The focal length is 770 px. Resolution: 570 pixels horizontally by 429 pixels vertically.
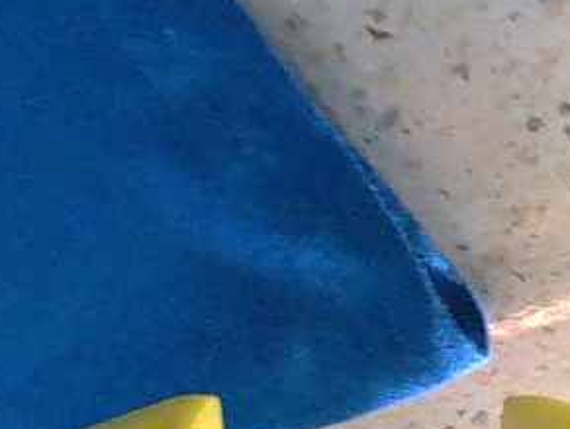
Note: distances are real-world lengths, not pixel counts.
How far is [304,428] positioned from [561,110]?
2.83 inches

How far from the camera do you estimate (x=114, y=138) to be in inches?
4.80

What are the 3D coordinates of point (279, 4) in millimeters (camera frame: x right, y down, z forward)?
(-1, -30, 107)

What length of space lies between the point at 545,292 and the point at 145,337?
6.8 centimetres

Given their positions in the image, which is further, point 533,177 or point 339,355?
point 339,355

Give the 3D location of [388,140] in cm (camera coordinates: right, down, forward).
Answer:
(1.5, -1.1, 11.3)

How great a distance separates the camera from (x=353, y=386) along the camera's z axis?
0.132 meters

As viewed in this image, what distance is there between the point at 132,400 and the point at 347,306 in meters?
0.047

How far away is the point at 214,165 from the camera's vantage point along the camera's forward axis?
0.120 meters

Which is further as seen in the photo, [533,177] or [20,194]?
[20,194]

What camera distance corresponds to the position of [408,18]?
0.104 meters

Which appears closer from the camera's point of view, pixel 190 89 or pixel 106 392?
pixel 190 89

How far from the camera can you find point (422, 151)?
112 mm

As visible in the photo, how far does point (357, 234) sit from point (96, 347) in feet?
0.178

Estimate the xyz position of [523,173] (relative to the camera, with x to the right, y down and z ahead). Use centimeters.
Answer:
(3.5, -0.6, 11.0)

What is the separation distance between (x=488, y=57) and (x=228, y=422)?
80 millimetres

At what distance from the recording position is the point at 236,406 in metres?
0.140

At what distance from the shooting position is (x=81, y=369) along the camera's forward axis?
0.477ft

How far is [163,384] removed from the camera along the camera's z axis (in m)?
0.142

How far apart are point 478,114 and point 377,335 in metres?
0.041

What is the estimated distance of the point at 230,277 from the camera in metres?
0.129
